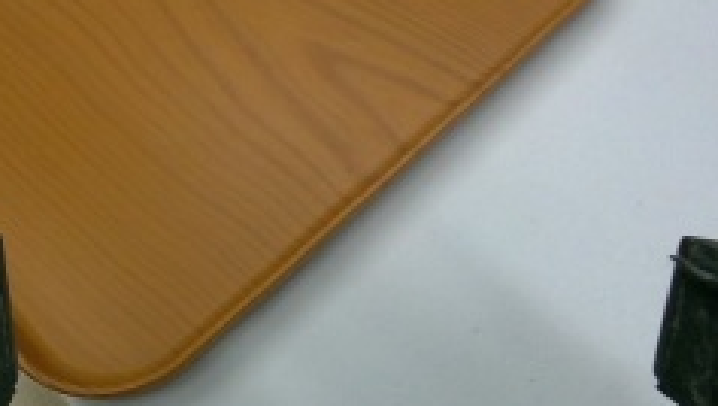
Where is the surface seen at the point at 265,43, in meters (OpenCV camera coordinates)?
(-0.035, -0.059, 0.245)

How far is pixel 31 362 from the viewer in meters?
0.178

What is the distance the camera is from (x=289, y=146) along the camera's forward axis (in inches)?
8.77

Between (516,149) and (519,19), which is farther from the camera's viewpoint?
(519,19)

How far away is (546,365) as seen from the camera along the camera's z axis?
0.194 m

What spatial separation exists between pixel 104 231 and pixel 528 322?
133 mm

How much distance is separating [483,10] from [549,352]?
13.2 cm

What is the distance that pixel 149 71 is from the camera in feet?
0.774

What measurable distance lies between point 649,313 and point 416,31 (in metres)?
0.125

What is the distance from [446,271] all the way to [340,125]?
0.062 meters

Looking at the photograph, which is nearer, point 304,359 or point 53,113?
point 304,359

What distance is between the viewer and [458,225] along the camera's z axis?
215 millimetres

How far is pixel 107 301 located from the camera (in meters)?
0.192

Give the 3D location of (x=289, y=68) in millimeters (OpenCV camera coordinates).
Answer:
(-26, -49, 240)

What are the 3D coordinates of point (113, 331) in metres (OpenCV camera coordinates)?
(-0.073, 0.038, 0.187)

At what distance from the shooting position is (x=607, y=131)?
0.778 feet

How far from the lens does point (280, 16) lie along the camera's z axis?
25.2 cm

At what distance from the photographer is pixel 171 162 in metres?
0.217

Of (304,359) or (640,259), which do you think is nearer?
(304,359)

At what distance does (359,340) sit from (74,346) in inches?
3.30

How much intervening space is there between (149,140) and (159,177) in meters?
0.015

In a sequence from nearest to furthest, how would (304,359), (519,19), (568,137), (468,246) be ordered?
(304,359) < (468,246) < (568,137) < (519,19)

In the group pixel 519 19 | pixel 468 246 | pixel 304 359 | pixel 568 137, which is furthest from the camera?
pixel 519 19
